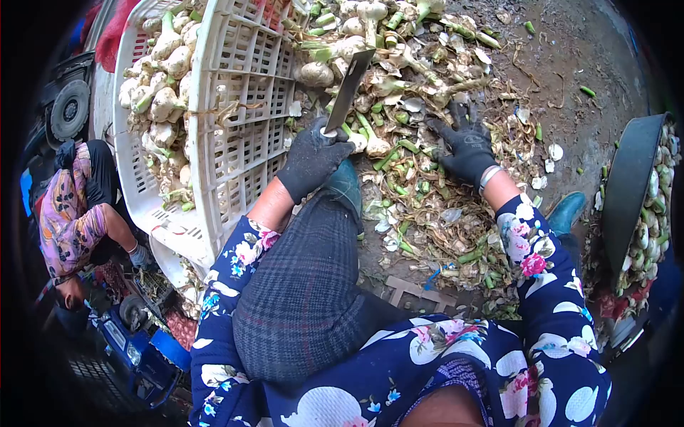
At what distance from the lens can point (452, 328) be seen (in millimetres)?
213

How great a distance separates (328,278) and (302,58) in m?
0.39

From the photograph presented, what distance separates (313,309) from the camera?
0.604 feet

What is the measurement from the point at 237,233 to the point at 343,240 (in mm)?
146

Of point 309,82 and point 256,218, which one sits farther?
point 309,82

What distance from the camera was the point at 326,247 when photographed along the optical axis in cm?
26.2

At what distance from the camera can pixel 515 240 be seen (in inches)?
10.04

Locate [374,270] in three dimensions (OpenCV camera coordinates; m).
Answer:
(0.050, 0.158, 0.616)

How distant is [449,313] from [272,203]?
2.275ft

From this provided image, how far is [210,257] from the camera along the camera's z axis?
0.28 meters

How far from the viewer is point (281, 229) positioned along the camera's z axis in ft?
0.97

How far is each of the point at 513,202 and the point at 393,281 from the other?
420 millimetres

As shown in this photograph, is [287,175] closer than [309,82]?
Yes

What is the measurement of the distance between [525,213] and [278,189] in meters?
0.34

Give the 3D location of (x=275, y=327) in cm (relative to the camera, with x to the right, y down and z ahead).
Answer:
(-6.8, 9.4, 15.7)

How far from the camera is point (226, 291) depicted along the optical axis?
22.7 centimetres

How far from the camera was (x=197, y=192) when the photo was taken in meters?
0.22

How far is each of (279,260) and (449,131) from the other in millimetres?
338

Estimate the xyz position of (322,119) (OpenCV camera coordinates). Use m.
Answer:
(-0.048, -0.132, 0.280)

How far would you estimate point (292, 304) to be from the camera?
17.8cm
